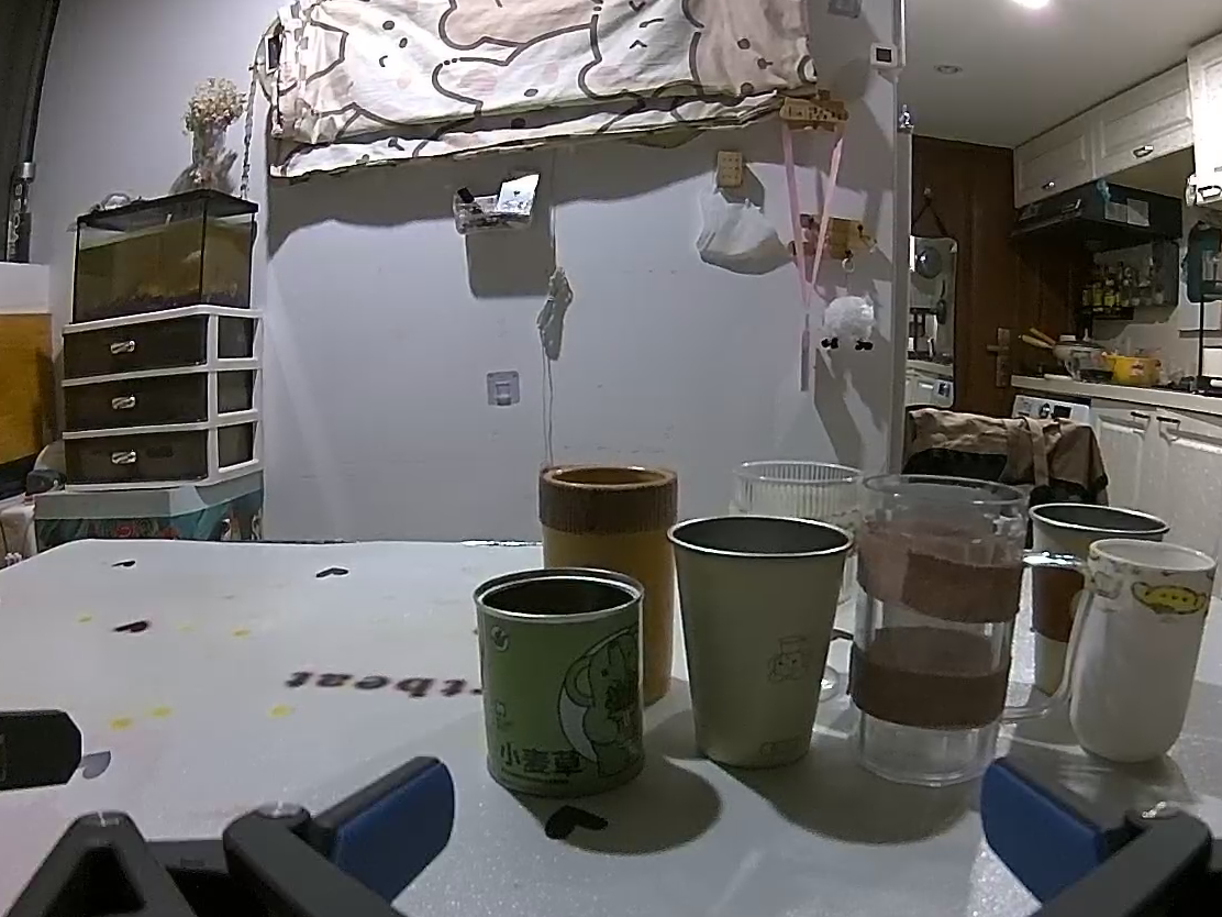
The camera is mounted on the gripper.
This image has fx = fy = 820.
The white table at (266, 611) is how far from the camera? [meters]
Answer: ~0.538 meters.
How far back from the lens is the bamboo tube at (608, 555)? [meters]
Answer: ~0.393 meters.
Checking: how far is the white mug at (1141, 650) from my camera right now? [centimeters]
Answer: ~32.9 centimeters.
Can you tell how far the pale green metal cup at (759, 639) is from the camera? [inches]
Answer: ~13.2 inches.
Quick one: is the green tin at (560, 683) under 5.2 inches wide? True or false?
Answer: True.
